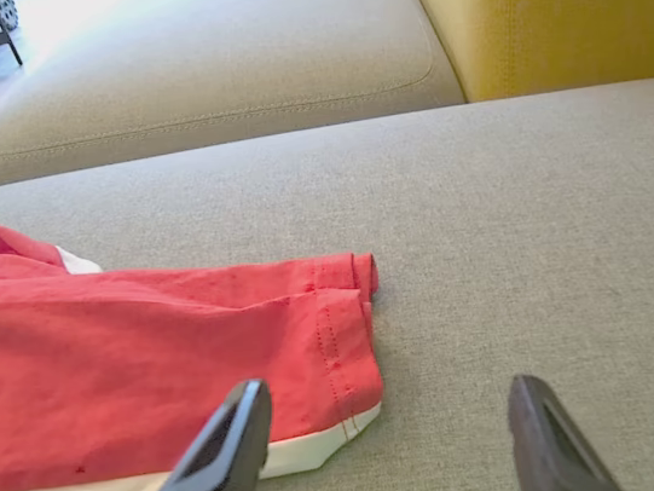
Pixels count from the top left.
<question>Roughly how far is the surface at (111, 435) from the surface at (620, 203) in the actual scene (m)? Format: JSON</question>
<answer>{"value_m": 0.265}</answer>
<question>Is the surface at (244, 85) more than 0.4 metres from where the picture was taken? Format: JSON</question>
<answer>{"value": true}</answer>
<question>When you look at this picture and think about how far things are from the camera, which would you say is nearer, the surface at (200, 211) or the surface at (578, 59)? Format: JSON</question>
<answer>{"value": "surface at (200, 211)"}</answer>
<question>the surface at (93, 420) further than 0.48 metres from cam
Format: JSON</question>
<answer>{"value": false}</answer>
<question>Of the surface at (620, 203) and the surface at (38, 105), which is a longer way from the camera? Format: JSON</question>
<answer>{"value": "surface at (38, 105)"}</answer>
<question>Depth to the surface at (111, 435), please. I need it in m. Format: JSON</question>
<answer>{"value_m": 0.203}</answer>
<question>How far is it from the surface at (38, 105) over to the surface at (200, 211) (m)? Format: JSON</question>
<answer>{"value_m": 0.442}</answer>
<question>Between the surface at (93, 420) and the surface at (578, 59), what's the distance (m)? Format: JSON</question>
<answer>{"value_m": 0.544}</answer>
